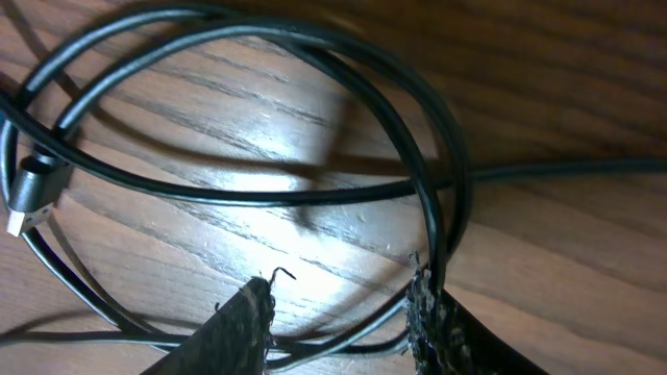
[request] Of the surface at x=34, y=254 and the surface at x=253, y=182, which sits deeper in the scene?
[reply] surface at x=34, y=254
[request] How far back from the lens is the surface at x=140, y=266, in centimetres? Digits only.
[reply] 13.1
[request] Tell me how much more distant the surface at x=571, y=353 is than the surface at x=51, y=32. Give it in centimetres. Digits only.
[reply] 2.9
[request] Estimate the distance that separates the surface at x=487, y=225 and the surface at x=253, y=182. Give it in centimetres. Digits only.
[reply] 7.3
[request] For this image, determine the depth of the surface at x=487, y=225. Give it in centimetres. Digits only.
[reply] 10.2
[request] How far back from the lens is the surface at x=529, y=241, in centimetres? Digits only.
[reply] 10.3
